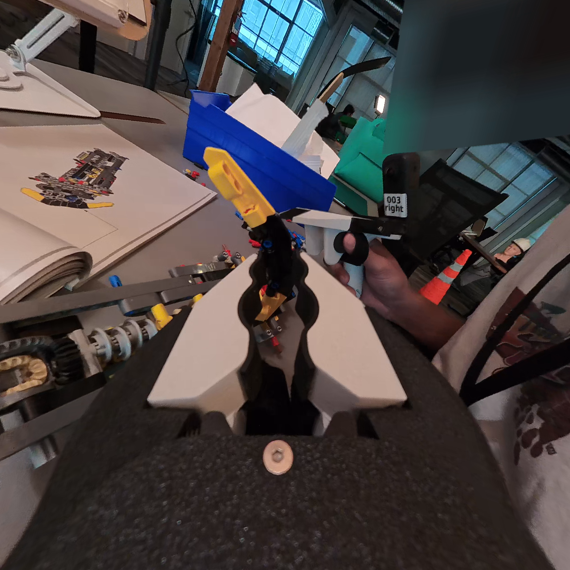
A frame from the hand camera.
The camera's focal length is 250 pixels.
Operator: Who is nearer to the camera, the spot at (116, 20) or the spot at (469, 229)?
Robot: The spot at (116, 20).
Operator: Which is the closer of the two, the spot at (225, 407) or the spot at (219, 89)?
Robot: The spot at (225, 407).
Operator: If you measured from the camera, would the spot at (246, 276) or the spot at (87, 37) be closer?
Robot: The spot at (246, 276).
